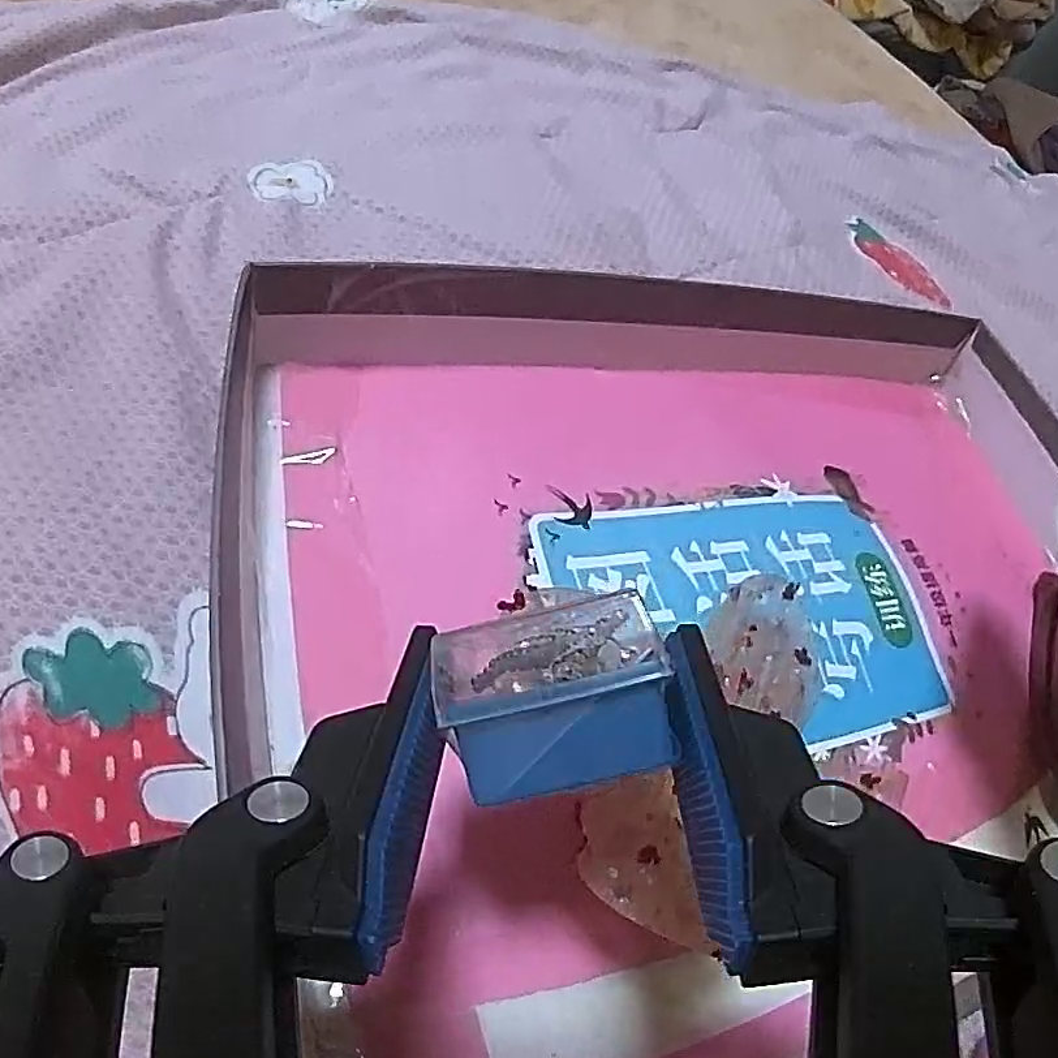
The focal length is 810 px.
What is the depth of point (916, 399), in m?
0.329
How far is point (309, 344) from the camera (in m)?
0.238
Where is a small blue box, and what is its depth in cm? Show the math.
Pixel: (555, 697)
Edges: (445, 726), (671, 671)
Size in the image = √((671 − 445)² + (726 − 671)²) = 233 px
Real size ≈ 3.0 cm
Depth = focal length × real size ÷ size in the image = 810 × 3.0 ÷ 233 = 10.4 cm
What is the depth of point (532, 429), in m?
0.252
